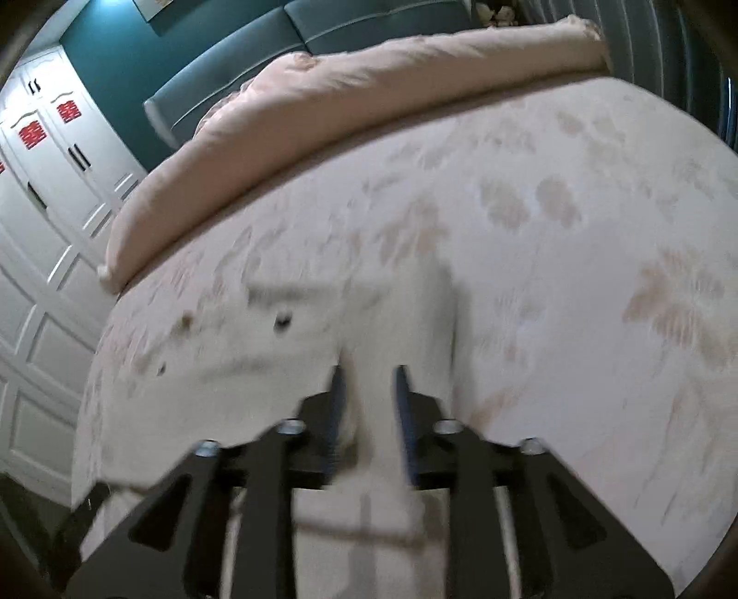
The spot at x=467, y=226 is more remote from the camera than the spot at x=602, y=340 by 11cm.
Between the spot at x=448, y=170 and the spot at x=443, y=307, the one that lies farther from the camera is the spot at x=448, y=170.
The spot at x=446, y=319 and the spot at x=443, y=307 sit about 1cm from each other.
The spot at x=165, y=285 appears at a camera distance of 47cm.
From where the picture was taken, the spot at x=199, y=346 is about 31cm away.
